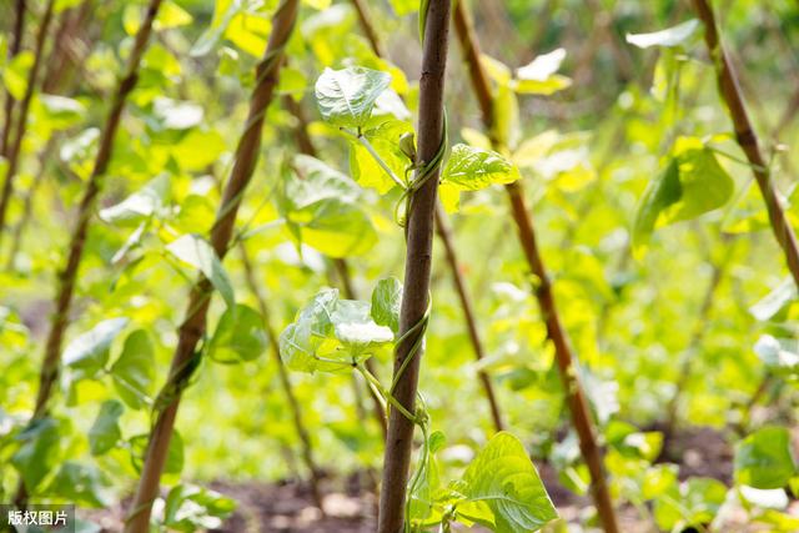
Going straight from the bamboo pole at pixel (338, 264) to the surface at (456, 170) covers 1.02 m.
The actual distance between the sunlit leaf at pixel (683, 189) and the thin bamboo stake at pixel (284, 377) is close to 1.08 m.
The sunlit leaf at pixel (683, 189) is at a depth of 1.52 m.
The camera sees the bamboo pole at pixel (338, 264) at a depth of 2.23 m.
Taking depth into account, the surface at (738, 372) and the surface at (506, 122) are 1.21 m apart.
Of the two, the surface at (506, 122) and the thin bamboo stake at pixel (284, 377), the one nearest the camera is the surface at (506, 122).
